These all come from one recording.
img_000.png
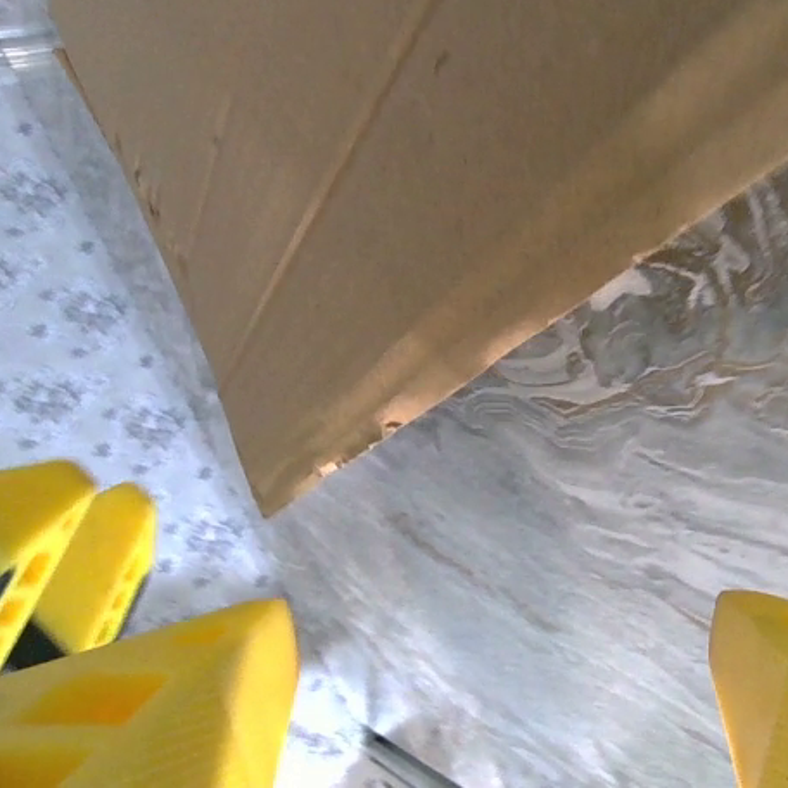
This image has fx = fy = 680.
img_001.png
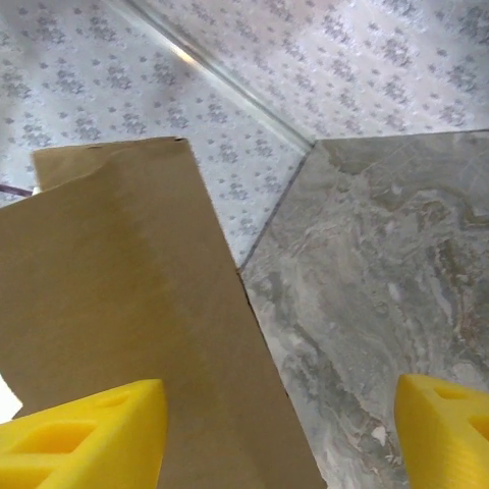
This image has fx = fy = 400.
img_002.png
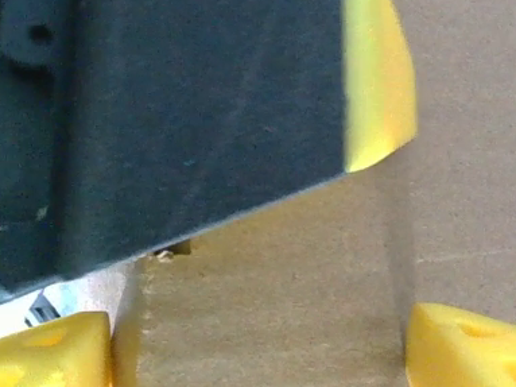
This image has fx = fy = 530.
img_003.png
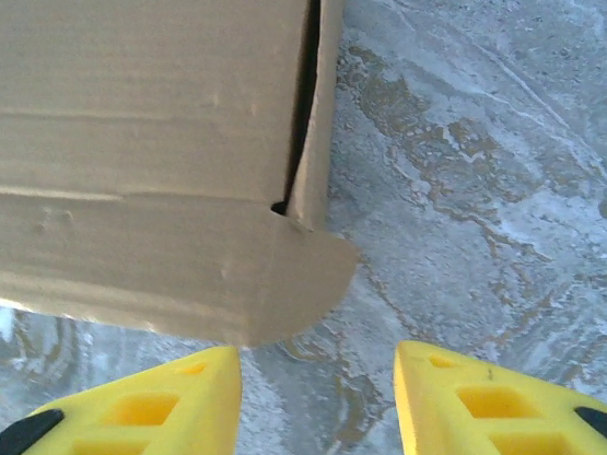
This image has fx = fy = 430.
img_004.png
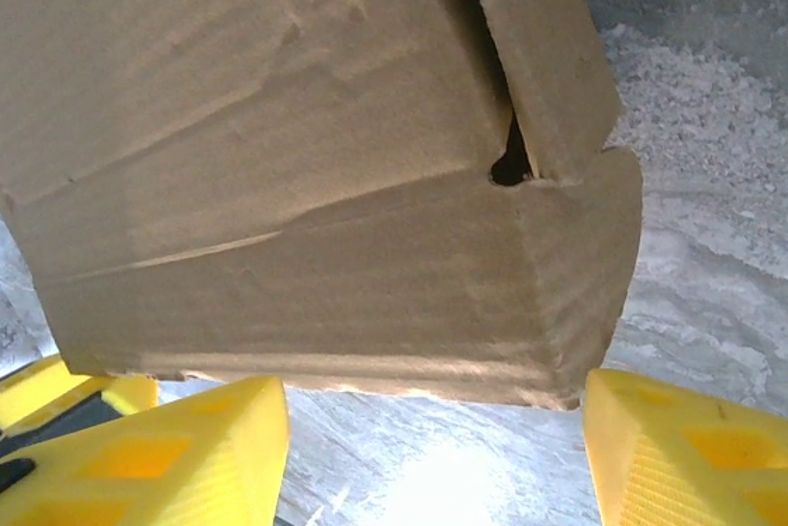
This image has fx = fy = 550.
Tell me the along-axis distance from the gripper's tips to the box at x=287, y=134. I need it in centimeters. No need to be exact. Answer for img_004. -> Around 5 cm.
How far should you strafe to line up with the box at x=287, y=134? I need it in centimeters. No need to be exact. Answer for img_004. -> Left by 3 cm.
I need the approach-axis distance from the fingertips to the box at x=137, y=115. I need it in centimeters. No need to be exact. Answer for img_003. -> Around 11 cm.
